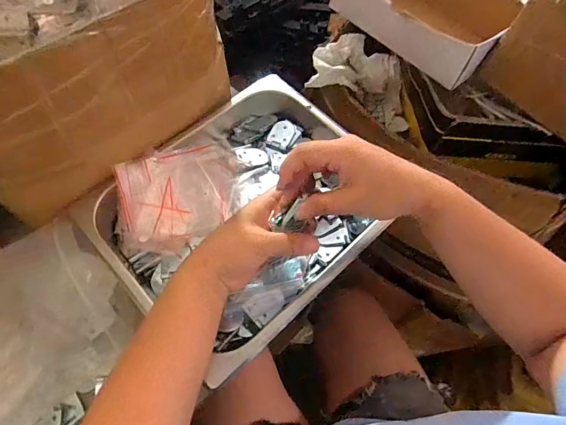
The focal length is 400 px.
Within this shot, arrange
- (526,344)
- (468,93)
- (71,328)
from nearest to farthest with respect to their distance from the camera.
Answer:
(526,344) → (71,328) → (468,93)

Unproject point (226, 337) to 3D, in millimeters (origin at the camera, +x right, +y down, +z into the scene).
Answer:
(-60, 132, 416)

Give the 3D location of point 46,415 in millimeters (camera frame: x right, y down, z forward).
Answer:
(-238, 204, 398)

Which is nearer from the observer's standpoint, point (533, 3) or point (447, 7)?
point (533, 3)

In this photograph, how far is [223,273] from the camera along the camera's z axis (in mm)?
360

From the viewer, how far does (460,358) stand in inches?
42.50

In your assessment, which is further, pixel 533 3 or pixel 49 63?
pixel 533 3

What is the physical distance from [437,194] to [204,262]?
0.211 meters

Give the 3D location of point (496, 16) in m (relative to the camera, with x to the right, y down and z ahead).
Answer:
(0.301, -0.277, 0.559)

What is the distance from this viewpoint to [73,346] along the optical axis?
0.420m

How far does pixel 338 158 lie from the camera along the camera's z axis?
331 millimetres

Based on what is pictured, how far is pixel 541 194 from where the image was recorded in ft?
1.668

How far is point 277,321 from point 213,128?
288 mm

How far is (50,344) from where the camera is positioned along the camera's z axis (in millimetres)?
417

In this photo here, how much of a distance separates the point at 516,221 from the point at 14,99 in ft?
2.007

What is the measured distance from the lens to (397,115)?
662 mm

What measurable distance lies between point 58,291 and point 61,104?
200mm

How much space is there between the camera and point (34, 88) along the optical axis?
1.072 ft

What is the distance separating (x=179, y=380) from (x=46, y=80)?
27.2 cm

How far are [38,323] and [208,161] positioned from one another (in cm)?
25.3

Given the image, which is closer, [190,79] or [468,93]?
[190,79]

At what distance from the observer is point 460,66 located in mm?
505

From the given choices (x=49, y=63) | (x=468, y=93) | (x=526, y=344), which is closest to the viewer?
(x=49, y=63)
